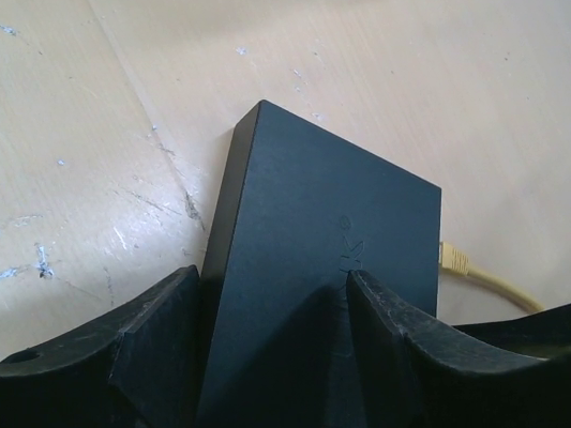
From the viewpoint of this photo, pixel column 340, row 98 is 21 cm away.
The distance separating pixel column 319, row 144 and pixel column 367, row 367 is roughly 9 cm.
In the real scene, pixel column 340, row 98 and pixel column 128, row 312 are separated by 15 cm, point to point.
From the camera's viewpoint, the closer of pixel column 367, row 367 and pixel column 319, row 144 is pixel column 367, row 367.
